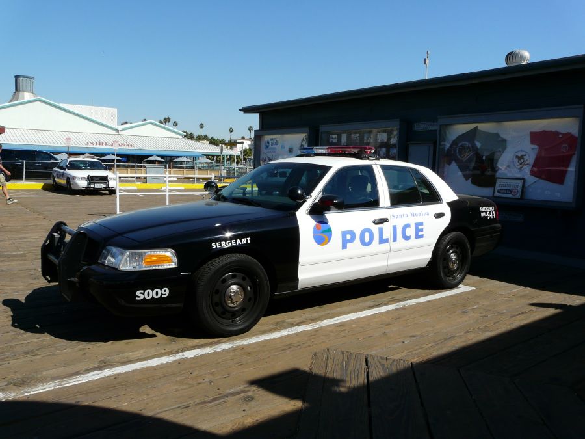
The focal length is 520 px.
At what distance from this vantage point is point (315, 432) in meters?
3.09

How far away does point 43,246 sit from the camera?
16.8 feet

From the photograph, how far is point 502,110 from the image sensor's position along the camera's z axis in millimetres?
9539

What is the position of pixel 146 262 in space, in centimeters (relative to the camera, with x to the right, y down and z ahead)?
(-117, 34, 418)

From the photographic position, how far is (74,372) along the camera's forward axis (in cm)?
385

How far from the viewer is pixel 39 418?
10.4 ft

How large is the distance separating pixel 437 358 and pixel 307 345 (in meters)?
1.08

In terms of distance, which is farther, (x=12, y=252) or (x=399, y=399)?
(x=12, y=252)

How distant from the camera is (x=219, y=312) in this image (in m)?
4.52

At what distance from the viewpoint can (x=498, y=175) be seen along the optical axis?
9.72 meters

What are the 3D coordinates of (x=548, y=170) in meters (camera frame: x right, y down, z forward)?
(4.34, -0.83, 8.88)

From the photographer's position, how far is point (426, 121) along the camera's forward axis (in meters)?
11.0

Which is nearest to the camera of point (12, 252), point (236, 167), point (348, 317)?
point (348, 317)

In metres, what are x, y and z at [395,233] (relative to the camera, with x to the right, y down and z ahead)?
(1.13, 0.16, 5.77)

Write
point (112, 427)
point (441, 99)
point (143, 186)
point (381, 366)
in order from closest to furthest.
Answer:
point (112, 427)
point (381, 366)
point (441, 99)
point (143, 186)

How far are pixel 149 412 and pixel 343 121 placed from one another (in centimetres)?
1069

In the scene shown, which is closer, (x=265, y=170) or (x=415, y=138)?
(x=265, y=170)

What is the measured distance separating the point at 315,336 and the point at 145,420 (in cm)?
193

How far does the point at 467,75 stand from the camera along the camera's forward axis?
31.9ft

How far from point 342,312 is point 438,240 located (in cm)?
162

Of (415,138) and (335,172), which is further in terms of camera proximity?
(415,138)

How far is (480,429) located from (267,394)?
4.52 ft

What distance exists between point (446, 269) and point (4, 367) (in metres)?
4.86
